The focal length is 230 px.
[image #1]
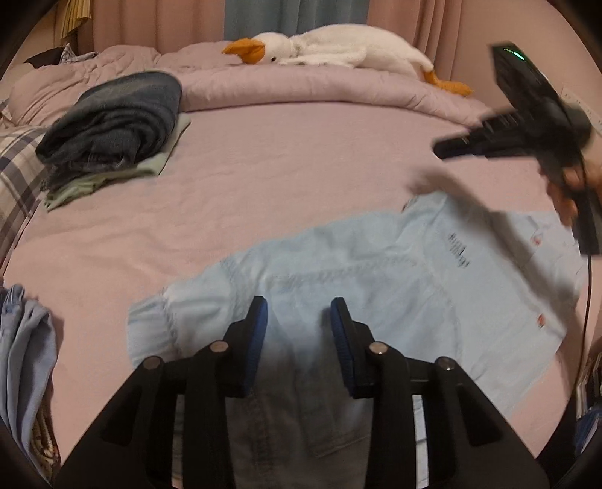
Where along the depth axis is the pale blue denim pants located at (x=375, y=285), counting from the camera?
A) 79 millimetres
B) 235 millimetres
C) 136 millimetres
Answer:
C
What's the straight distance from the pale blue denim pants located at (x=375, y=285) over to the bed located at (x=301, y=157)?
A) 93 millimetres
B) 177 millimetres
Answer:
B
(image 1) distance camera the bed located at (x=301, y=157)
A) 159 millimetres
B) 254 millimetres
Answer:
B
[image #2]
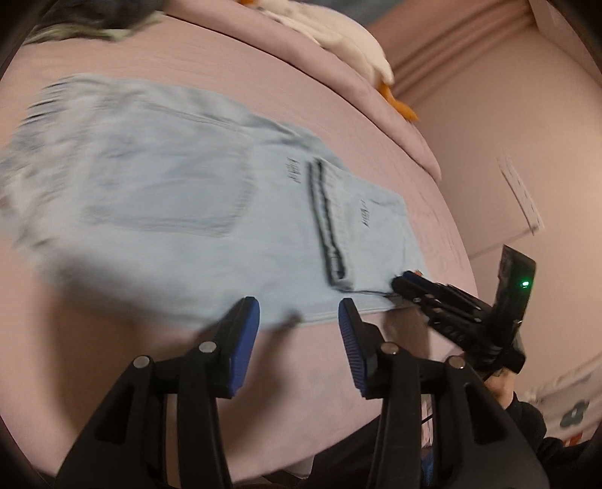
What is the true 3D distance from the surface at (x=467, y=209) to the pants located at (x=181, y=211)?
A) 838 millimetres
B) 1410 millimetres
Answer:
B
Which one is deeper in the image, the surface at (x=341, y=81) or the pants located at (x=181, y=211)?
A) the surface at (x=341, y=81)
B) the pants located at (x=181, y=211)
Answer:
A
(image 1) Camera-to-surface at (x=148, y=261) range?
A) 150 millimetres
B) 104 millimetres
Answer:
A
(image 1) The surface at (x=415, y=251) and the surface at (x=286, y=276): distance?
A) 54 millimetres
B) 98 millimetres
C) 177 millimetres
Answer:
B
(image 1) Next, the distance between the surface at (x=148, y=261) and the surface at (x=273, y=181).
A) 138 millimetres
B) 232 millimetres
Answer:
A
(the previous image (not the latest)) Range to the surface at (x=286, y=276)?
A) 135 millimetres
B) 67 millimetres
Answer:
A
